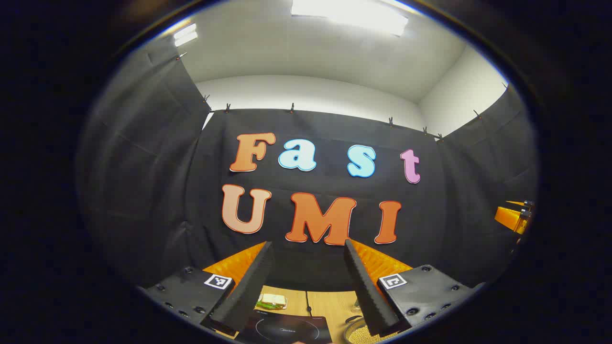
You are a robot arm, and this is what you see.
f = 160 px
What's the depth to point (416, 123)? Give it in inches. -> Estimated at 67.3 in.
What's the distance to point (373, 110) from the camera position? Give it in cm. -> I'd say 180.1 cm.
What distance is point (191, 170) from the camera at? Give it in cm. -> Depth: 77.1 cm.
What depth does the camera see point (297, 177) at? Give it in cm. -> The depth is 79.3 cm.
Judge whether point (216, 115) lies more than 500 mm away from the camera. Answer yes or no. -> Yes
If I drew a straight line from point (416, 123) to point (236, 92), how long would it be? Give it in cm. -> It's about 281.5 cm.
